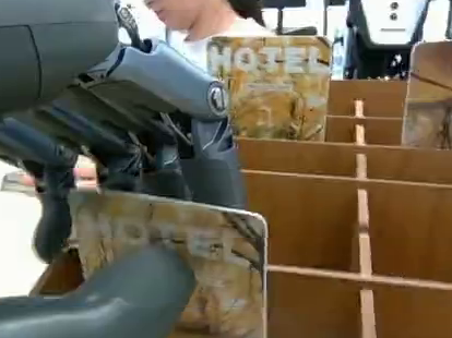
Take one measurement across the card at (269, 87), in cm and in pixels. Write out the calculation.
Actual span ≈ 4.2 cm
Edge pixels: (269, 36), (269, 137)
Span in pixels = 137 − 36 = 101 px
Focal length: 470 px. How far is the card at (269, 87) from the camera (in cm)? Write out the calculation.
Depth = focal length × actual span / span in pixels = 470 × 4.2 / 101 = 19.5 cm
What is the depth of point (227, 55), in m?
0.186
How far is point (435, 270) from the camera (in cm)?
17.0
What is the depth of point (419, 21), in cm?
187.4
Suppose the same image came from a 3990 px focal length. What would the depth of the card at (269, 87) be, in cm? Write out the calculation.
Depth = focal length × actual span / span in pixels = 3990 × 4.2 / 101 = 165.9 cm
